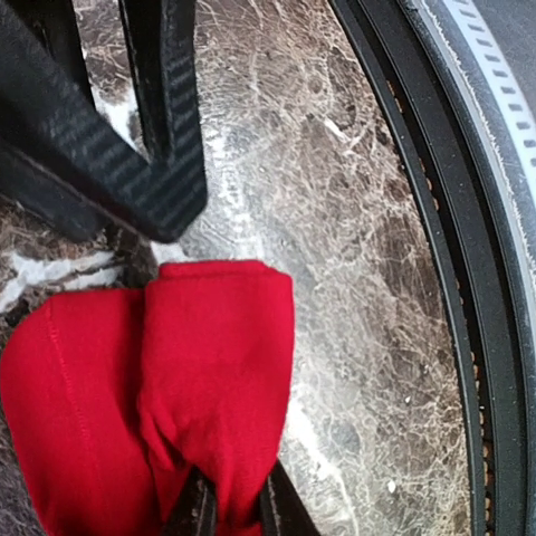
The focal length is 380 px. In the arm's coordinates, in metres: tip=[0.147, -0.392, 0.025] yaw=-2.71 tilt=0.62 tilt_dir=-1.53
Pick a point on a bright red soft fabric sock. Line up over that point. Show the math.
Bright red soft fabric sock: at (130, 388)
Spot straight below the gripper: (236, 469)
Offset right in the picture ≈ -0.026 m
Offset up in the picture ≈ 0.022 m
Picture right, in the arm's axes = (cos(yaw), sin(yaw)) = (cos(-2.71), sin(-2.71)) = (-0.908, -0.418)
Picture up, in the arm's axes = (-sin(yaw), cos(yaw)) = (0.418, -0.908)
Move = offset right * picture right + offset up * picture up = -0.026 * (-0.908, -0.418) + 0.022 * (0.418, -0.908) = (0.033, -0.009) m
Goal = tip + move = (0.147, -0.392) + (0.033, -0.009) = (0.180, -0.401) m
Length of the move = sqrt(0.033^2 + (-0.009)^2) = 0.034 m
Lined up to begin with (within 0.02 m)? 0.034 >= 0.02, so no
